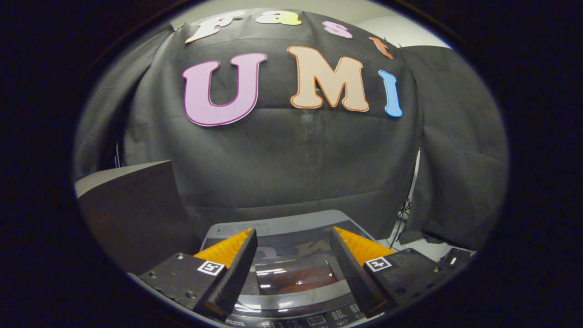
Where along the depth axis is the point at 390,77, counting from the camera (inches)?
18.6
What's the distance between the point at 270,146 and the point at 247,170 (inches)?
4.4
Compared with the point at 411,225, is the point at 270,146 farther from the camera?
Nope
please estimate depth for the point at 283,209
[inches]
20.2
